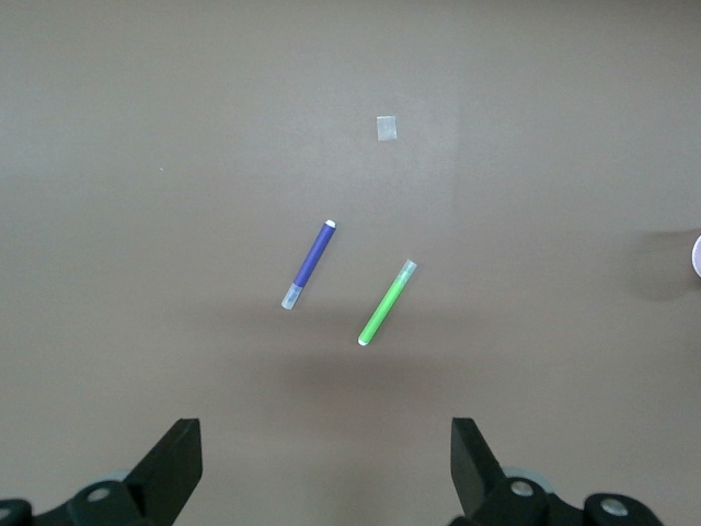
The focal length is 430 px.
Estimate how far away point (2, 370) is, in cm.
61.0
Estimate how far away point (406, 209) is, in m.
0.560
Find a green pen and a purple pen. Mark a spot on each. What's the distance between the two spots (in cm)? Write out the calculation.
Green pen: pixel (386, 306), depth ≈ 57.3 cm
Purple pen: pixel (326, 230), depth ≈ 56.1 cm
Offset in the image plane ≈ 12.8 cm
Depth offset = 57.3 − 56.1 = 1.2 cm
Distance = √(offset in the image plane² + depth offset²) = √(12.8² + 1.2²) = 12.9 cm
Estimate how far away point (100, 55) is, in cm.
54.1
